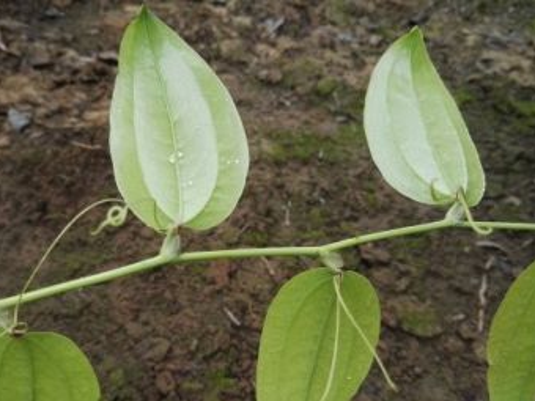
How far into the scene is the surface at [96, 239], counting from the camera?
Approximately 56.7 centimetres
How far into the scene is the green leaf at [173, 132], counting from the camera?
Approximately 41.6 centimetres
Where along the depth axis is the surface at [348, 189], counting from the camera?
Approximately 60.4 centimetres
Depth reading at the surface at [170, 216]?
Approximately 40.9 centimetres
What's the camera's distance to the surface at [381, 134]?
Approximately 43.4 centimetres
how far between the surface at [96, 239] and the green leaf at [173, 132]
Approximately 16.1 centimetres
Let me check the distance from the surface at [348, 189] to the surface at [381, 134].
Approximately 17.1 centimetres
